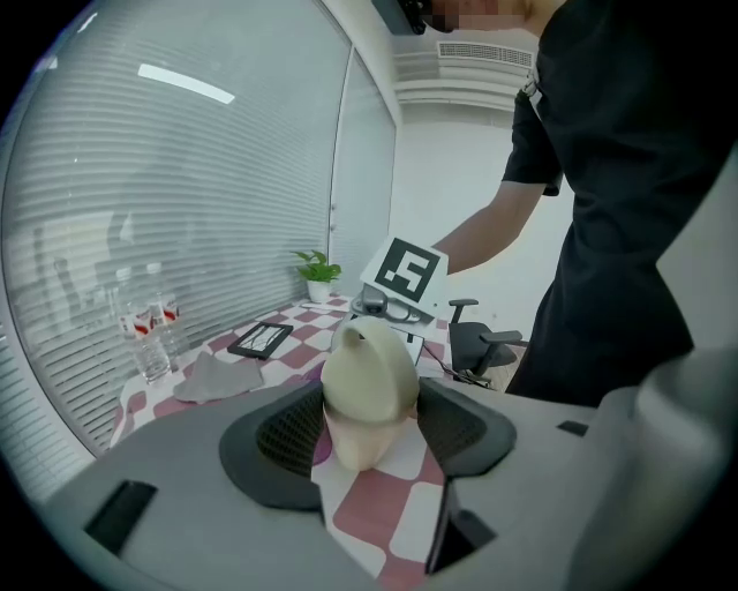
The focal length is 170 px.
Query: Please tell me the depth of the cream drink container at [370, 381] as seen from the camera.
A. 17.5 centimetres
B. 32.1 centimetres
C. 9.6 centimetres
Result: C
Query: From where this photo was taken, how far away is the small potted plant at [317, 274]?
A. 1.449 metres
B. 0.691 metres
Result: B
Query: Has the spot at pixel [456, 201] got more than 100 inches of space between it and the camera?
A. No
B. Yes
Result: A
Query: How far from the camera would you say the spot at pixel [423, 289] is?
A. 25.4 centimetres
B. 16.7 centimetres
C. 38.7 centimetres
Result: B
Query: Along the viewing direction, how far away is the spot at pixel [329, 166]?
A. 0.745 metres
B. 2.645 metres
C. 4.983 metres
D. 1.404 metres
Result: A
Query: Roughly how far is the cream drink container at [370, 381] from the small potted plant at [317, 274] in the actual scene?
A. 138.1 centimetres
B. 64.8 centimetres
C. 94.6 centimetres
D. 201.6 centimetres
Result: B
